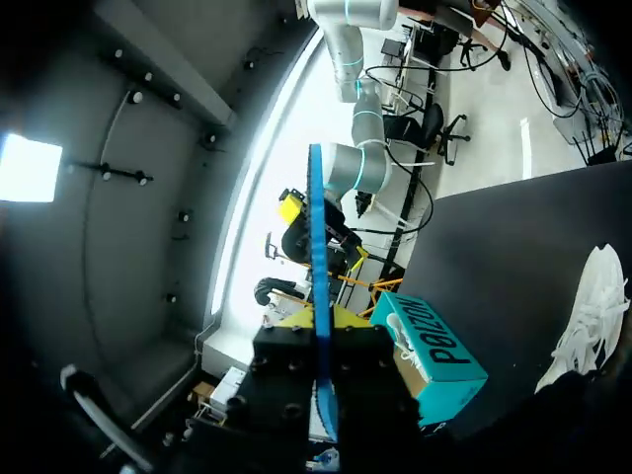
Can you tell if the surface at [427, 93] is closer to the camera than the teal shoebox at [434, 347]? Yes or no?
No.
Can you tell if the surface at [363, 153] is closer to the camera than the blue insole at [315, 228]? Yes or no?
No.
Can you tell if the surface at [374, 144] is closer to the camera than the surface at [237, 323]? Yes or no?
Yes.
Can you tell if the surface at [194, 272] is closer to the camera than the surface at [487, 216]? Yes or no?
No.
